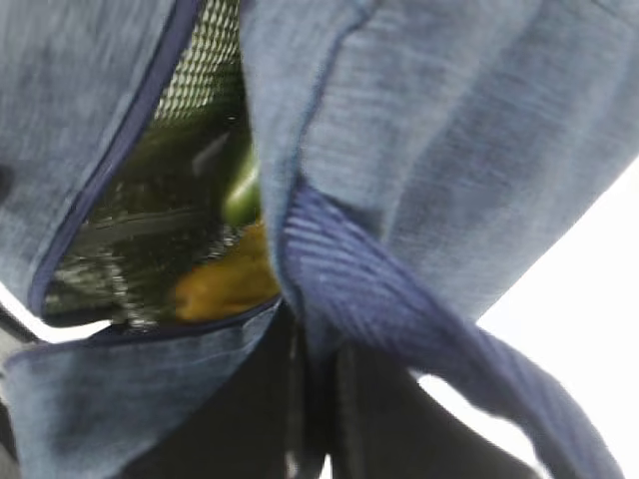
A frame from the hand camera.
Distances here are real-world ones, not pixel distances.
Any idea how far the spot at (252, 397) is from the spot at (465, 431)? 31 millimetres.
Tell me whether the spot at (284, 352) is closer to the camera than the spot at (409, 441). No.
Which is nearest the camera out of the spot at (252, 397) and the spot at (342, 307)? The spot at (252, 397).
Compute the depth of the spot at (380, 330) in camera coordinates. 95 millimetres.
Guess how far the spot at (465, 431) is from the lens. 66 millimetres.
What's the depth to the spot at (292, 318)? 100 millimetres.
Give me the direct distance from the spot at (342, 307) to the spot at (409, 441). 37 millimetres.
